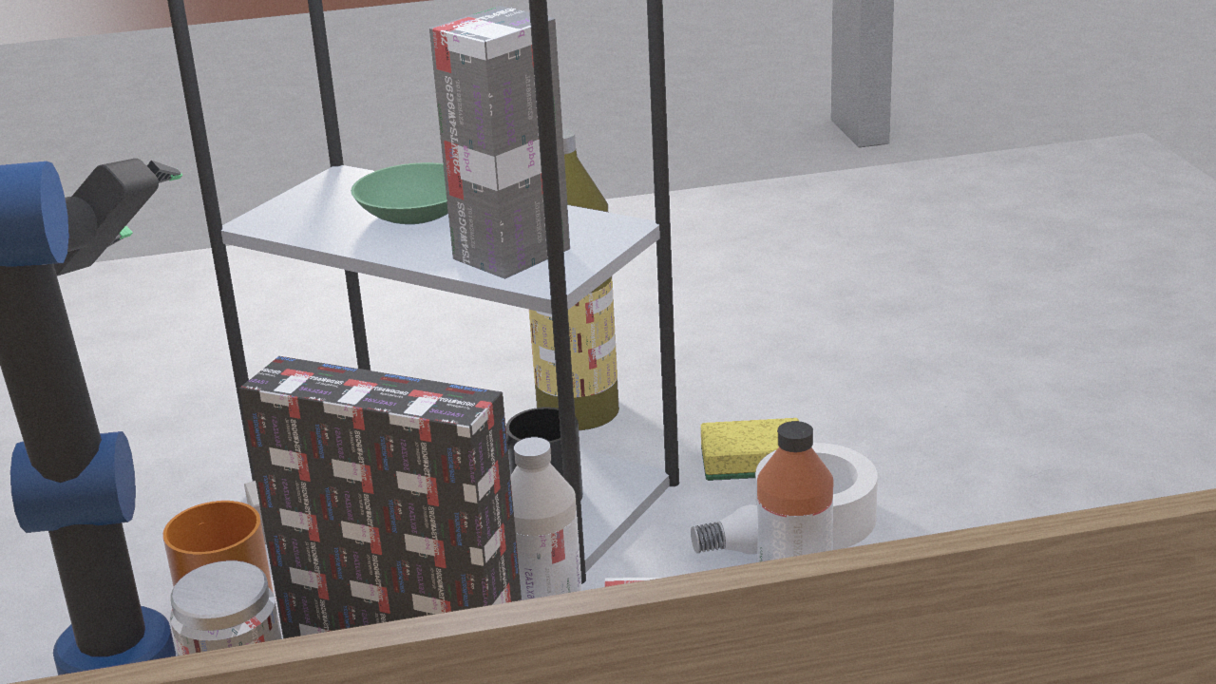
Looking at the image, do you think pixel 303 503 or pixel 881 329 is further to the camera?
pixel 881 329

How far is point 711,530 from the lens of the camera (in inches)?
57.17

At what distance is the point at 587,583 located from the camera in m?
1.45

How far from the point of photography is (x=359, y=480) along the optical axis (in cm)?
122.1

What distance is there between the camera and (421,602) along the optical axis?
1.25 m

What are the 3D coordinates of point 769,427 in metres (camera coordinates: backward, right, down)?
(-1.615, 0.161, 0.085)

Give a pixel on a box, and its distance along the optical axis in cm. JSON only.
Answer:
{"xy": [494, 140], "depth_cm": 131.1}

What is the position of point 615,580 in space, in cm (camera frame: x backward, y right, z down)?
(-138.3, 0.6, 20.4)

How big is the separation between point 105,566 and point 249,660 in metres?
0.53

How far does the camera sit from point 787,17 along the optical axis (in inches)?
210.49

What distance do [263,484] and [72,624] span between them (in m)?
0.22

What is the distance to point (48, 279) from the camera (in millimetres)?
1165

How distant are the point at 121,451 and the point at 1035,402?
0.93 m

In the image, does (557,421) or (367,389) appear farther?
(557,421)

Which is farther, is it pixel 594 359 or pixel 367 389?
pixel 594 359

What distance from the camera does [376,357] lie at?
1.86 metres

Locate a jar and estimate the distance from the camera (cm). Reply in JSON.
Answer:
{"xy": [222, 608], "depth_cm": 121.1}

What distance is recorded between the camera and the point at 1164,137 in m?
4.20

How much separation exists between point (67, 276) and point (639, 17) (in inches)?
140.54
